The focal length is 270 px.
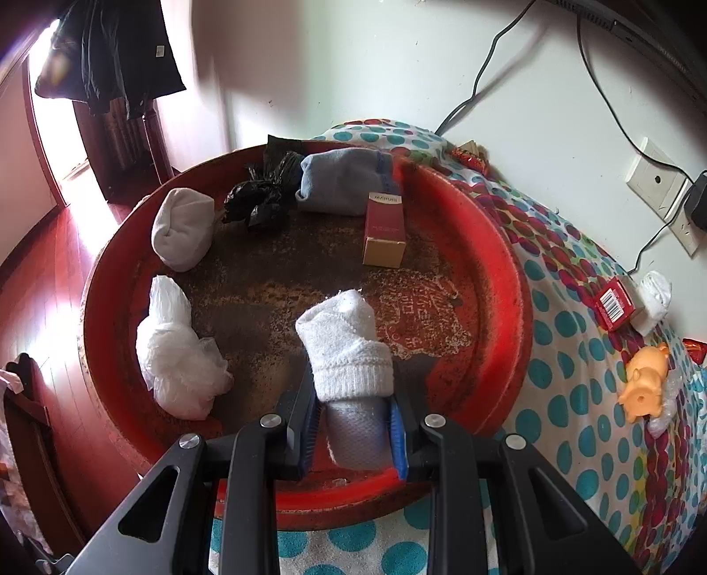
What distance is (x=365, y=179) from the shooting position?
0.751 feet

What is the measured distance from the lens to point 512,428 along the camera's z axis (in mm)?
140

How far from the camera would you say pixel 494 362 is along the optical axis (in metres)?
0.147

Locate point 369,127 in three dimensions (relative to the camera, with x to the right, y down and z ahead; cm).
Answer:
(2.5, -25.4, 34.2)

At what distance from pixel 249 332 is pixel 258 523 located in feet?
0.450

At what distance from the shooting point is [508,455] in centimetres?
5.8

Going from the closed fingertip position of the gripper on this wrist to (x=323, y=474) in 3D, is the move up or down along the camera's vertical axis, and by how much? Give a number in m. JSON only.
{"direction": "down", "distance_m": 0.054}

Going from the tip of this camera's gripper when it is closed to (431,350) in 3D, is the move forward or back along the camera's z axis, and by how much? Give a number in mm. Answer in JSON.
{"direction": "forward", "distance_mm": 41}

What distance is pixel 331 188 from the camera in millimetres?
219

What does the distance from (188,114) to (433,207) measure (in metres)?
1.226

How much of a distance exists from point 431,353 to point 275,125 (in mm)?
704

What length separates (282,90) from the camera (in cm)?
49.9

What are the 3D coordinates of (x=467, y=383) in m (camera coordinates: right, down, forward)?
(0.072, 0.052, 0.155)

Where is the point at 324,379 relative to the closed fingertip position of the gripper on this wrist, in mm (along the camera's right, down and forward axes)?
(-11, -8, -33)

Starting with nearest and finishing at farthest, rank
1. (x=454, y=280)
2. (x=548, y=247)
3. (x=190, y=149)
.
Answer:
1. (x=454, y=280)
2. (x=548, y=247)
3. (x=190, y=149)

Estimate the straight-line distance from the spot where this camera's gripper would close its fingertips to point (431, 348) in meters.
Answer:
0.066

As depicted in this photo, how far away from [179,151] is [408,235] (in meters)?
1.555

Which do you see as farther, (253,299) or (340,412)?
(253,299)

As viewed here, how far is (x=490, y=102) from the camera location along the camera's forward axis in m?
0.283

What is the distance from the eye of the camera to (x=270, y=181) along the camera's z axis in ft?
0.725

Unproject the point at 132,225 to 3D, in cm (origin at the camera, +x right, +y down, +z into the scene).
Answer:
(-19.6, -6.7, 17.7)

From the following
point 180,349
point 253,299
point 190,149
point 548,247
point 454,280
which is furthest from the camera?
point 190,149

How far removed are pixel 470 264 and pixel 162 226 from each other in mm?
247

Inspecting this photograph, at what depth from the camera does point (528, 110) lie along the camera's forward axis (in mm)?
254

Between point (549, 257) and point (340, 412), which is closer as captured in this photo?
point (340, 412)

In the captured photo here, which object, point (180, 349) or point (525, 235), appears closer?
point (180, 349)

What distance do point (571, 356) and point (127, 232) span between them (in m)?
0.397
